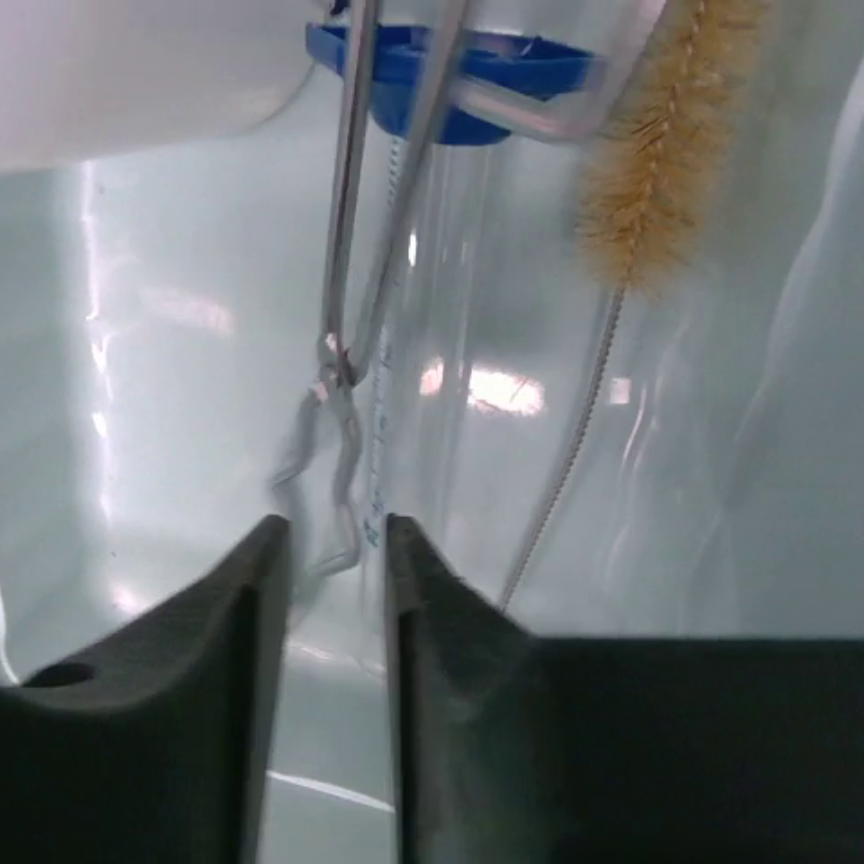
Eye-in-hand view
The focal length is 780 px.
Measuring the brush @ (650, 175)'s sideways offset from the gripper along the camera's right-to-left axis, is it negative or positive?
Negative
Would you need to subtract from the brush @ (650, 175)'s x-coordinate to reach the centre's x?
Yes
